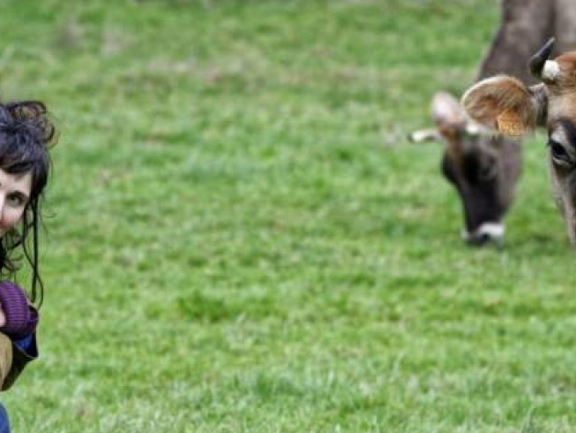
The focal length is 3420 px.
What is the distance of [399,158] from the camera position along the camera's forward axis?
31446mm

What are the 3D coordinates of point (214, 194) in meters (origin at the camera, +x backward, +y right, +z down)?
(-27.71, -0.59, -0.18)

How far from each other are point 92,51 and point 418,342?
63.9 ft

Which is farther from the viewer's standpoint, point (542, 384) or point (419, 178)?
point (419, 178)

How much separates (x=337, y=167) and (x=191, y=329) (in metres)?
10.8

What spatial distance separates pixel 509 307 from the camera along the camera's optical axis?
21.8 m

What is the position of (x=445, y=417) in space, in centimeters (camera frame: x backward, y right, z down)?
(-1564, 72, 92)

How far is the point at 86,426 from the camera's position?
47.1 feet

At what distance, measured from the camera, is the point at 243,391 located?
16.4 m

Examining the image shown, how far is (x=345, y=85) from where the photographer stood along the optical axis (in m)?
36.4

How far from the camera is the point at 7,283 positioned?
9.57 m

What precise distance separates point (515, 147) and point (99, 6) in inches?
590

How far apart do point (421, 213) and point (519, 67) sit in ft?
5.65

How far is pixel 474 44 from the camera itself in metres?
40.7

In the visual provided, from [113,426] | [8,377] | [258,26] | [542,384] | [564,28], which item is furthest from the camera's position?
[258,26]

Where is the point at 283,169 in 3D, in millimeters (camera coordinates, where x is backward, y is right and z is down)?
(-29672, -38, -409)

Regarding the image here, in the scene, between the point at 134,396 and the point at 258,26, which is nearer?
the point at 134,396

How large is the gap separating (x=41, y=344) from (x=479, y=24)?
80.8 feet

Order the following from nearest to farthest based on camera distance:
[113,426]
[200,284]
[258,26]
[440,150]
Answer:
[113,426] < [200,284] < [440,150] < [258,26]

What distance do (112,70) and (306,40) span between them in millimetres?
3765

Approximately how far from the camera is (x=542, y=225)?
28018mm

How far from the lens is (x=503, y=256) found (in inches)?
996

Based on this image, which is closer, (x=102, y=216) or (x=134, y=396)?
(x=134, y=396)
